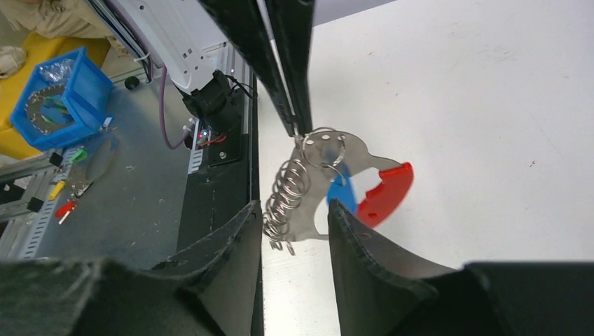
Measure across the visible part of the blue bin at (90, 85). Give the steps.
Real span ≈ 24.0 cm
Edges: (21, 134), (101, 72)
Span in pixels = √((101 − 21)² + (134 − 72)²) = 101 px
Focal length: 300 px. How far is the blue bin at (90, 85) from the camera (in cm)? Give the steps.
Distance from the camera = focal length × real span ÷ span in pixels = 300 × 24.0 ÷ 101 = 71.3 cm
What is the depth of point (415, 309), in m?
0.048
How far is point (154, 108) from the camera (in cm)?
75.1
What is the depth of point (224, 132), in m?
0.618
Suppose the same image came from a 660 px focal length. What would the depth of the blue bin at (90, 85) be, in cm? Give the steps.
Distance from the camera = focal length × real span ÷ span in pixels = 660 × 24.0 ÷ 101 = 156.8 cm
